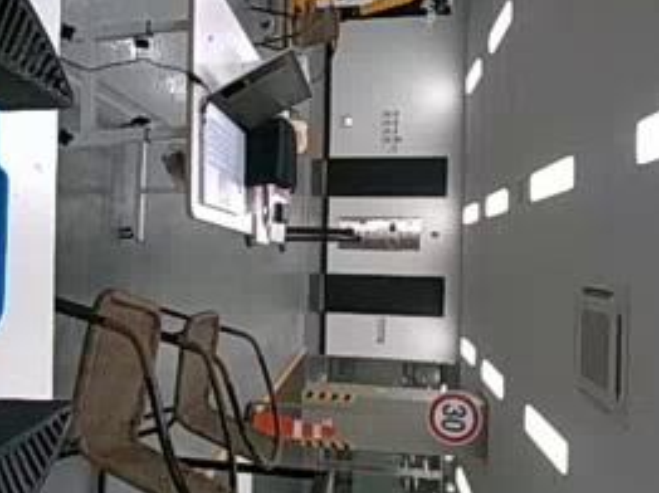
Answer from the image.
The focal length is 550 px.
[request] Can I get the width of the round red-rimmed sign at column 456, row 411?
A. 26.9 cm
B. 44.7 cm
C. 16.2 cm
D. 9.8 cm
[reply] B
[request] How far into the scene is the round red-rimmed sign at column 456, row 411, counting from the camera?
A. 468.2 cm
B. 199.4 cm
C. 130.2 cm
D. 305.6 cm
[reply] A
